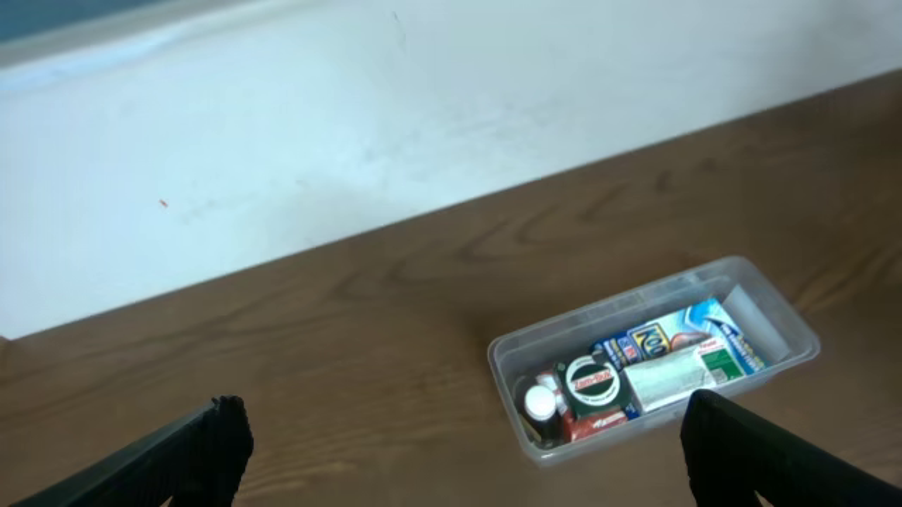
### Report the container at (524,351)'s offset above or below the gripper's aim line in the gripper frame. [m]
0.257m down.

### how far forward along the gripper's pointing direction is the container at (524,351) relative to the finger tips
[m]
0.349m.

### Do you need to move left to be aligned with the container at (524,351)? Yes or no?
no

